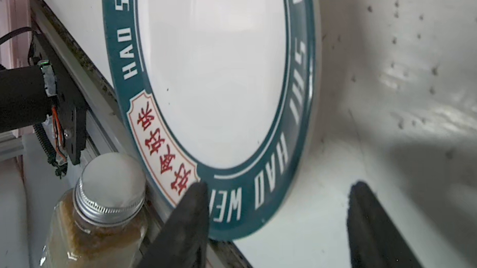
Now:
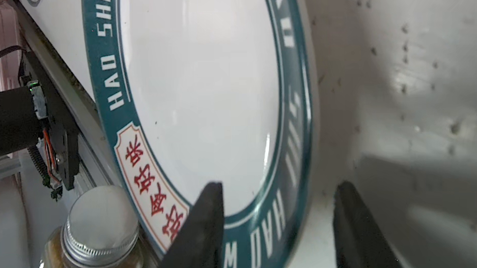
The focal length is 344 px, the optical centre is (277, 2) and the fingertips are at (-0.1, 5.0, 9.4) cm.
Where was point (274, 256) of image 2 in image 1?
[276, 188]
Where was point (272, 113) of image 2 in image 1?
[278, 68]
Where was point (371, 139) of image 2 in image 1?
[365, 86]
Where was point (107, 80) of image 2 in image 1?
[122, 51]
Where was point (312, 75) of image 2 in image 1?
[317, 31]
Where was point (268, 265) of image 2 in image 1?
[270, 198]
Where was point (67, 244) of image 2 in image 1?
[79, 202]
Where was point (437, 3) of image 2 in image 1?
out of view
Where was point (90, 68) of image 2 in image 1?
[106, 40]
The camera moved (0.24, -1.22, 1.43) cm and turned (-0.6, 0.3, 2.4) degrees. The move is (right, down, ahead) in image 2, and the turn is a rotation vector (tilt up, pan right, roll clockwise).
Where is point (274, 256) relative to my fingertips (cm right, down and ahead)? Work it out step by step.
Match in image 1: (276, 188)
Lens distortion: small
Without the rotation = (276, 188) rotated by (0.6, -0.3, -2.4) degrees = (282, 183)
Disparity in y = 183 - 256 = -73 px
Pixels from centre = 183 - 2 = 181 px
Depth = (focal length × move down - pixels from centre × move ahead) / disparity = (344 × (-1.22) - 181 × 1.43) / (-73) = (-419.68 - 258.83) / (-73) = -678.51 / (-73) = 9.3 cm
Right of the camera ≈ -0.1 cm
Down from the camera ≈ 6.4 cm
From the fingertips = (right, down, depth) - fingertips = (-0.1, 6.4, 9.3) - (-0.1, 5.0, 9.4) = (0.0, 1.4, -0.1) cm
If I closed now, would that point be between the fingertips? maybe
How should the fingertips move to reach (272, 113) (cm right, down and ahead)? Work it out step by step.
Match in image 1: (278, 68)
Lens distortion: small
Without the rotation = (278, 68) rotated by (0.6, -0.3, -2.4) degrees = (279, 64)
Disparity in y = 64 - 113 = -49 px
Pixels from centre = 64 - 2 = 62 px
Depth = (focal length × move down - pixels from centre × move ahead) / disparity = (344 × (-1.22) - 62 × 1.43) / (-49) = (-419.68 - 88.66) / (-49) = -508.34 / (-49) = 10.4 cm
Right of the camera ≈ -0.2 cm
Down from the camera ≈ 3.1 cm
From the fingertips = (right, down, depth) - fingertips = (-0.2, 3.1, 10.4) - (-0.1, 5.0, 9.4) = (-0.1, -1.9, 1.0) cm
If I closed now, would that point be between the fingertips? no
